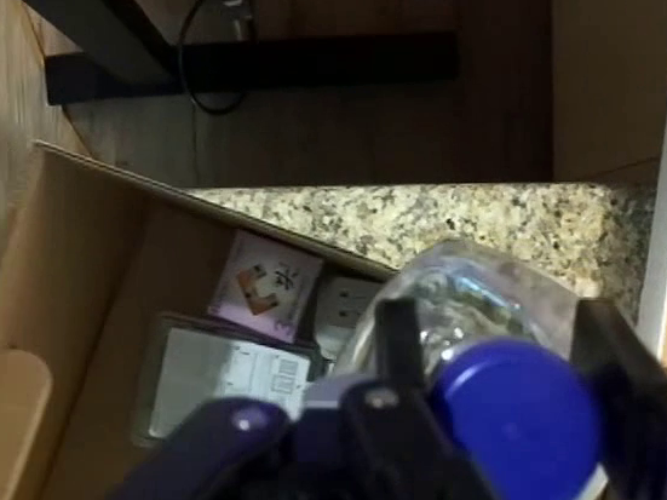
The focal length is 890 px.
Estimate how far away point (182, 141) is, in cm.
152.0
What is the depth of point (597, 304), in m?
0.162
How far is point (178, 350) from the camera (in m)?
0.642
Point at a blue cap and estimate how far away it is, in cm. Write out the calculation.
Pixel: (511, 400)
Edges: (468, 347), (581, 491)
Span in pixels = √((581 - 468)² + (491 - 347)²) = 183 px
Real span ≈ 2.9 cm
Distance = focal length × real span / span in pixels = 890 × 2.9 / 183 = 14.1 cm
